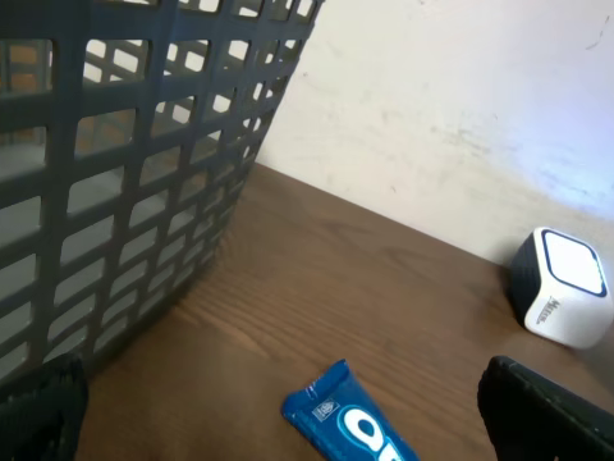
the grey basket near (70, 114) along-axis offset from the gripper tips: 48 millimetres
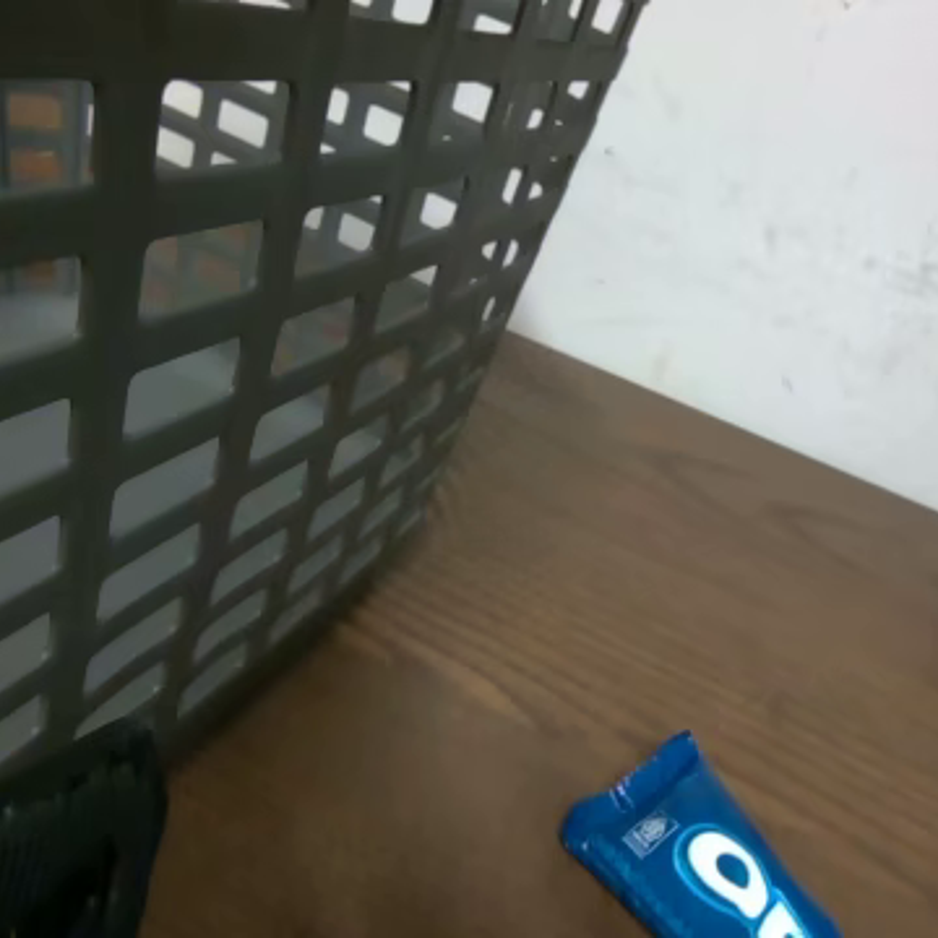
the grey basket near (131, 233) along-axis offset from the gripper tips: 48 millimetres
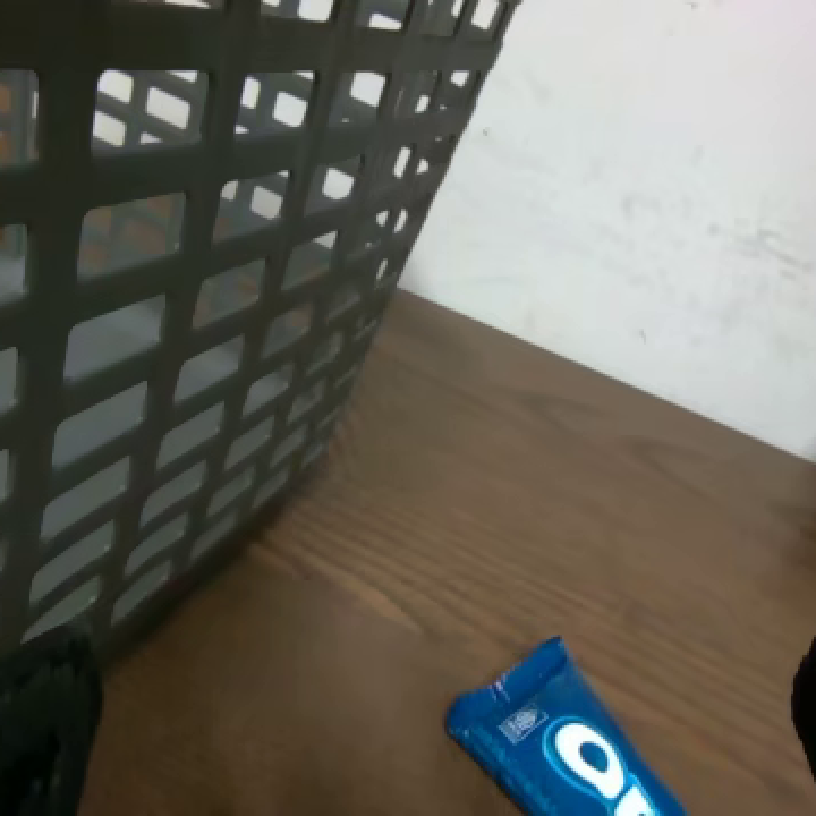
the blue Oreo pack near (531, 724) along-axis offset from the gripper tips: 123 millimetres
